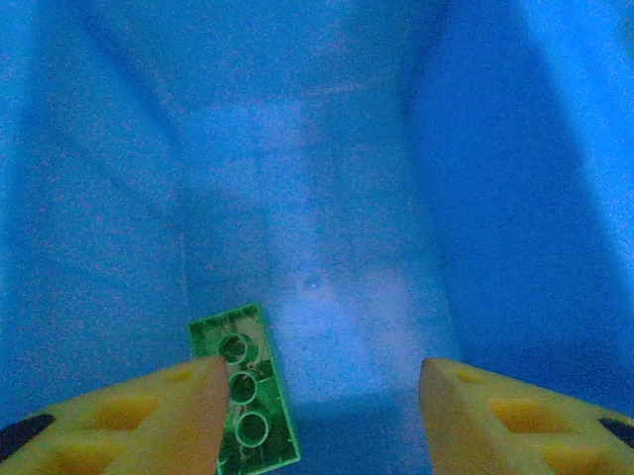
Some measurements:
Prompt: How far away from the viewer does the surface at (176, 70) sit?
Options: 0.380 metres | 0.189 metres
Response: 0.189 metres

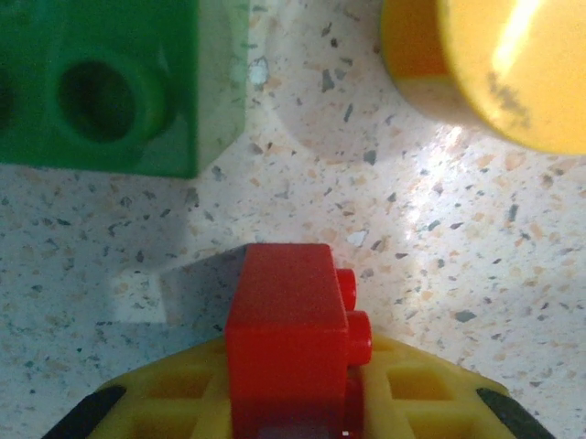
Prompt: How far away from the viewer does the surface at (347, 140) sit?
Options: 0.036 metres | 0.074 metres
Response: 0.074 metres

